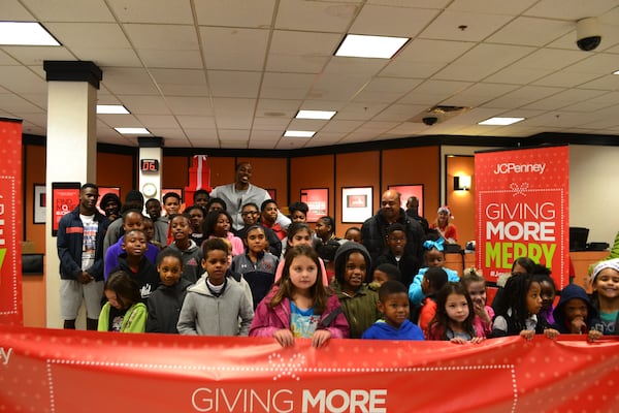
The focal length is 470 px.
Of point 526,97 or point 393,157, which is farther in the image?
point 393,157

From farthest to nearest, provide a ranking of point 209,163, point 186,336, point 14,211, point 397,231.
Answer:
1. point 209,163
2. point 397,231
3. point 14,211
4. point 186,336

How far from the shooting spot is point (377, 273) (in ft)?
10.5

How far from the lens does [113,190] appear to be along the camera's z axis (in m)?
12.2

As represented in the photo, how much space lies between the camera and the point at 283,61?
538 cm

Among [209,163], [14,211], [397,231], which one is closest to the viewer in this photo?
[14,211]

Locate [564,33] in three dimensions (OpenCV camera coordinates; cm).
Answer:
(251, -170, 459)

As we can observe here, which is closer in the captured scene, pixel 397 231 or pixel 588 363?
pixel 588 363

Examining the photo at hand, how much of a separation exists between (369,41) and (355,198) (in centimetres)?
722

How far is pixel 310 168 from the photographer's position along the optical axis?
12719 mm

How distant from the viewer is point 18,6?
157 inches

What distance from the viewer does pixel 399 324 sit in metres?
2.51

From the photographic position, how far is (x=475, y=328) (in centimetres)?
263

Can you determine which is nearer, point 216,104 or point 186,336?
point 186,336

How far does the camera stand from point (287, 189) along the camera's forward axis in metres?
13.1

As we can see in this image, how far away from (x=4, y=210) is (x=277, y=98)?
16.2 feet

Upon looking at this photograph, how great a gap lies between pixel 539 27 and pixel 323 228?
111 inches

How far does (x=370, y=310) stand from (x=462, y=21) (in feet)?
9.61

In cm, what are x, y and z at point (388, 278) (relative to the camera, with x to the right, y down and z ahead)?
(54, 49, 318)

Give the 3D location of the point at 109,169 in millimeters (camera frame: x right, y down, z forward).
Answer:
(-5149, -945, 12039)

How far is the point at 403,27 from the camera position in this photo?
14.5 feet

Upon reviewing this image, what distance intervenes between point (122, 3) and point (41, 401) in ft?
10.4

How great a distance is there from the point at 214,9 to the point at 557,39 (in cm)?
342
